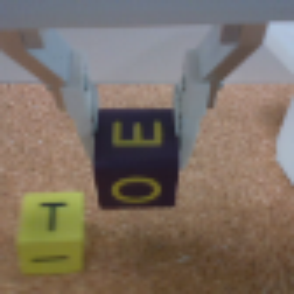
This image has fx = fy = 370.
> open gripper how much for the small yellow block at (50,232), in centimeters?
3.3 cm.
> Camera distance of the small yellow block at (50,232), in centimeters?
20.4 cm.
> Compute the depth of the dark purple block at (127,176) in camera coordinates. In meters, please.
0.181 m.
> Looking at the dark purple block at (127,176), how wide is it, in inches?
1.5 in.
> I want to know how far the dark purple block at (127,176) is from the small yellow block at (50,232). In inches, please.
2.3 in.
